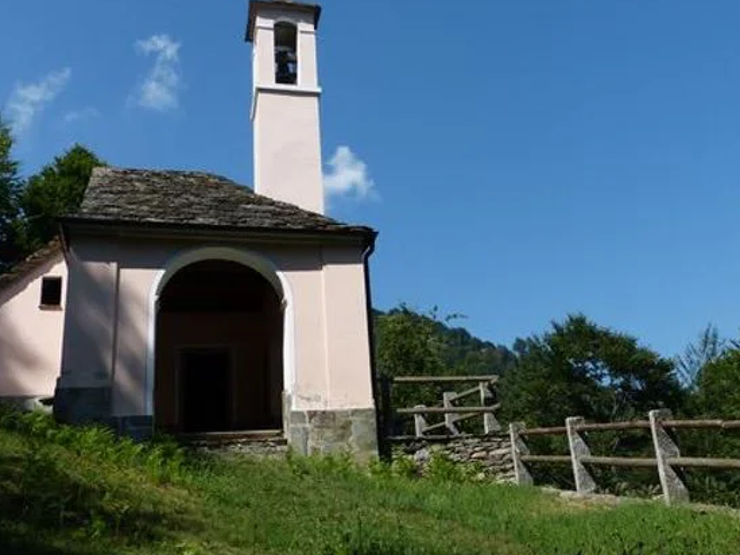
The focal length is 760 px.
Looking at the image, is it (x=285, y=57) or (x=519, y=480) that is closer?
(x=519, y=480)

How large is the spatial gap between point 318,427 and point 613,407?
2151 cm

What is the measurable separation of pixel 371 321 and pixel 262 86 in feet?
20.8

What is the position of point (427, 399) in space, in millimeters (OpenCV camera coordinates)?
(2365, 4928, 30946)

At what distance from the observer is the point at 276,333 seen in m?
17.6

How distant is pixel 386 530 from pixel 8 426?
537 cm

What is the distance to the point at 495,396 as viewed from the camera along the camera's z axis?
52.0 feet

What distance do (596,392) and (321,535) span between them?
27.2 m

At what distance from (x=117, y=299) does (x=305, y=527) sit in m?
7.31

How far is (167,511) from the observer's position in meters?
7.04

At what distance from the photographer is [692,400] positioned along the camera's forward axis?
32.0 meters

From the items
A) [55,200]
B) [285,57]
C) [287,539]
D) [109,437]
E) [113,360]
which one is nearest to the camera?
[287,539]

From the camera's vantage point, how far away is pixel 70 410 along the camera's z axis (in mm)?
12005

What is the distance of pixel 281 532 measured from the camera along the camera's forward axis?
6506 mm

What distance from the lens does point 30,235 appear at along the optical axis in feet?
97.1

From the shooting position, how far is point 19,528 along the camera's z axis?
585 cm

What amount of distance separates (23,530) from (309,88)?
43.7 feet

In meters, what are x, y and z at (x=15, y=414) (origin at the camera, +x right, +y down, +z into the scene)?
(-4.55, 1.75, 10.22)

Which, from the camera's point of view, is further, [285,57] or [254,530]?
[285,57]

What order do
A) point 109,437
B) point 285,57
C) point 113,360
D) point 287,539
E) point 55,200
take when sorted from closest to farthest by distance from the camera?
point 287,539 < point 109,437 < point 113,360 < point 285,57 < point 55,200

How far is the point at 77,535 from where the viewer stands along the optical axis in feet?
19.2

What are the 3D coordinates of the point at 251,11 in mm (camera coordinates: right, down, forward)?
(-2788, -6277, 17920)

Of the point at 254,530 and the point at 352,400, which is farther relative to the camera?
the point at 352,400
